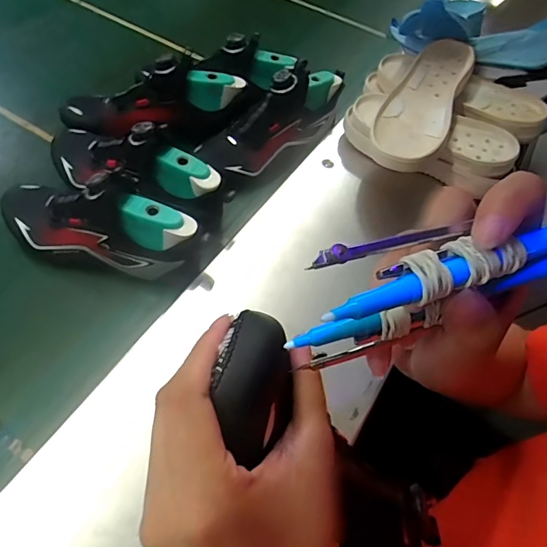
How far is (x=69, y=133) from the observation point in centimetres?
59.0

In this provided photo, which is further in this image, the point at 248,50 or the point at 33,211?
the point at 248,50

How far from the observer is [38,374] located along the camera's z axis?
0.45m

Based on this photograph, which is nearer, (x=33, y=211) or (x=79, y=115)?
(x=33, y=211)

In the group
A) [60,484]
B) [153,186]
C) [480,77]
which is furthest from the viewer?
[480,77]

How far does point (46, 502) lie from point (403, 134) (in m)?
0.56

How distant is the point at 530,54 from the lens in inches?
23.74

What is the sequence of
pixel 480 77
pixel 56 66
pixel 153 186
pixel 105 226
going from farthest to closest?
pixel 56 66 > pixel 480 77 > pixel 153 186 > pixel 105 226

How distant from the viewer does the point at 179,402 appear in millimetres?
164

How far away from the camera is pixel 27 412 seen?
1.416 ft

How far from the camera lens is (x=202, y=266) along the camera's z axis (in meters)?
0.55

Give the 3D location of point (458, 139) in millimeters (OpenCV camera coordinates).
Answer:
(254, -184, 596)

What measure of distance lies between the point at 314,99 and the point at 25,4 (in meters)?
0.62

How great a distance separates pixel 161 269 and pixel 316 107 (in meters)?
0.33

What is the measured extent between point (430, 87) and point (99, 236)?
0.49m

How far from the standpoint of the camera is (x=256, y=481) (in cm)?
16.6

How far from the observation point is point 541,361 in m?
0.36

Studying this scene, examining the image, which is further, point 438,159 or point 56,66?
point 56,66

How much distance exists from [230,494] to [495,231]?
13.1 centimetres

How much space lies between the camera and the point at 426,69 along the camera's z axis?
62.1cm

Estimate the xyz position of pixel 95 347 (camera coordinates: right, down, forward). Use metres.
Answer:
(-0.196, 0.081, 0.479)

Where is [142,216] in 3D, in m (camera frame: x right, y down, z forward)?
(-0.140, -0.060, 0.461)

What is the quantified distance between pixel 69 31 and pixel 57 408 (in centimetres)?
68.2
